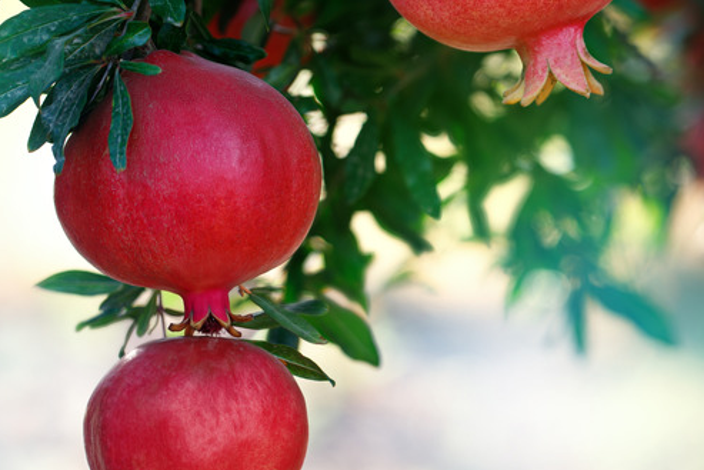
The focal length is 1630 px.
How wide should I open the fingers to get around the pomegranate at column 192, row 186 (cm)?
8cm, roughly.

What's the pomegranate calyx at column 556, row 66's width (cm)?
About 3cm, judging by the image.

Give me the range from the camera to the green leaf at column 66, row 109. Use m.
Approximately 0.52m.

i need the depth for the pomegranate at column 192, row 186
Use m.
0.50m, roughly.

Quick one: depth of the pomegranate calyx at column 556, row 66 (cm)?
Roughly 54cm from the viewpoint.

